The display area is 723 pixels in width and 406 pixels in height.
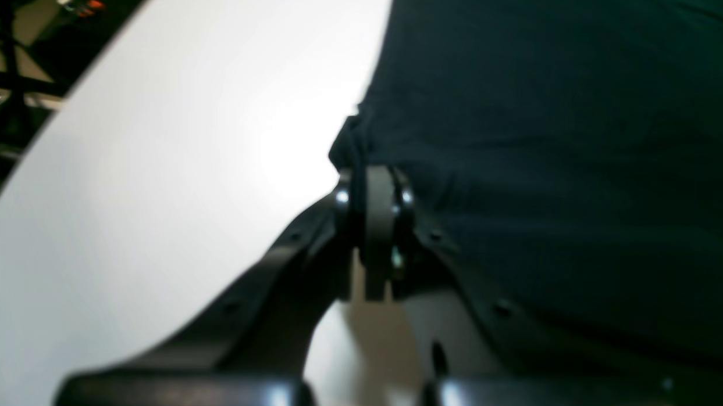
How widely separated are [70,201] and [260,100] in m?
0.164

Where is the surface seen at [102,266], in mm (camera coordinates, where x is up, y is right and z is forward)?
(-43, -171, 209)

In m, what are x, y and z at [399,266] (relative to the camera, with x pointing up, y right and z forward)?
(-0.020, 0.012, 0.098)

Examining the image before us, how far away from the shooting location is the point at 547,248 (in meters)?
0.163

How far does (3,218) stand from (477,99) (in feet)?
1.217

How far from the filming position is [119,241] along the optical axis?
0.714 feet

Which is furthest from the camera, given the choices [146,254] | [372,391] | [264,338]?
[146,254]

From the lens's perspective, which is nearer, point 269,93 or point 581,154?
point 581,154

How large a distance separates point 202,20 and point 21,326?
1.019 feet

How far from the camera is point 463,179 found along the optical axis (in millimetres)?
186

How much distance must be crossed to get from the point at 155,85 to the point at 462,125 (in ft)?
0.921

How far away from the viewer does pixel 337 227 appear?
9.0cm

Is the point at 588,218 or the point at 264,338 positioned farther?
the point at 588,218

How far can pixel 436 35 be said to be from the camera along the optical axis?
269mm

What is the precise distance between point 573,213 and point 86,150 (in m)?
0.365

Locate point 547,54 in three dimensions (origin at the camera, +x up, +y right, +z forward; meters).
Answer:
(0.114, 0.142, 0.240)

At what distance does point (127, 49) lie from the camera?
0.333 m

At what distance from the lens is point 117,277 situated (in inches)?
8.03

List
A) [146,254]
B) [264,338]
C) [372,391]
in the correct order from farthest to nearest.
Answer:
[146,254] → [372,391] → [264,338]

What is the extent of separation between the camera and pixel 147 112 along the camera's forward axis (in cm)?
28.1

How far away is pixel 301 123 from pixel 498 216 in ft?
0.524

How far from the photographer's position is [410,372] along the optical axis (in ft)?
0.502

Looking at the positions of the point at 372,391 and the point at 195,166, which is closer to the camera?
the point at 372,391
